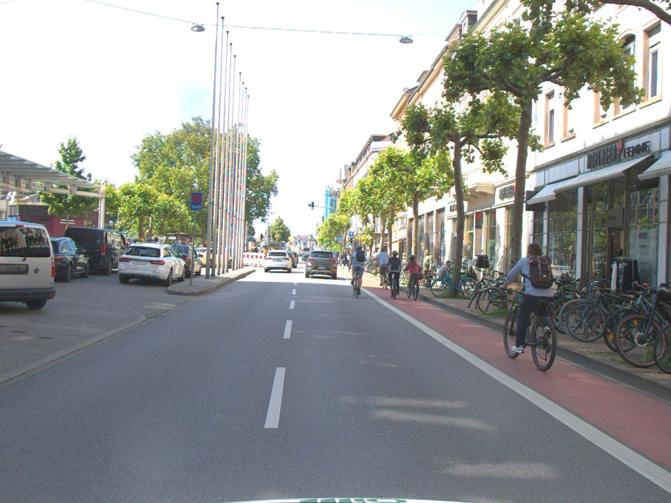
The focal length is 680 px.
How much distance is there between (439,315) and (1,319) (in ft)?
35.3

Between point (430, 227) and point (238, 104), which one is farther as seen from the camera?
point (430, 227)

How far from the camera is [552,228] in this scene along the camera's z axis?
27.7 meters

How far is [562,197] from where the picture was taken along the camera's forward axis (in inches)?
1093

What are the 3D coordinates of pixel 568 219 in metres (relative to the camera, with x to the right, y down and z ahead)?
(9.62, -1.28, 28.19)

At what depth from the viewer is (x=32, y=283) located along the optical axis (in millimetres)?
13626

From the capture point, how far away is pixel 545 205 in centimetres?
2835

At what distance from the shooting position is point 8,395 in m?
7.03

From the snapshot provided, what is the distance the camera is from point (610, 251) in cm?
2261

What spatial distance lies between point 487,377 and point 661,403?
2077 mm

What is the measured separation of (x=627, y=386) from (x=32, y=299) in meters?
11.0

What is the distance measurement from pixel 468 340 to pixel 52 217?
35.8 m

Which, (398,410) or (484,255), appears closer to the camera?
(398,410)

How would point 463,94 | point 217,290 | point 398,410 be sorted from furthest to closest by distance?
1. point 217,290
2. point 463,94
3. point 398,410

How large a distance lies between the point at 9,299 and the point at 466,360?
29.3 feet

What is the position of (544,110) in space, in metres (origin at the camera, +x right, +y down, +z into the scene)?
(9.03, -5.78, 29.40)

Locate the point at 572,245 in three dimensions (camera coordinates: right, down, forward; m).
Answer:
(9.61, -0.22, 27.77)

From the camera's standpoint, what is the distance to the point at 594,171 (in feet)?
76.9

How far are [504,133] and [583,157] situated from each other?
3190 mm

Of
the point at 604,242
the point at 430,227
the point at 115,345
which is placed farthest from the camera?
the point at 430,227

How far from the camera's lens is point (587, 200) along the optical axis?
2470 centimetres

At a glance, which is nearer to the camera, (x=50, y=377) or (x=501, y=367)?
(x=50, y=377)

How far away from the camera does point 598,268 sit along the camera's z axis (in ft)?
78.6
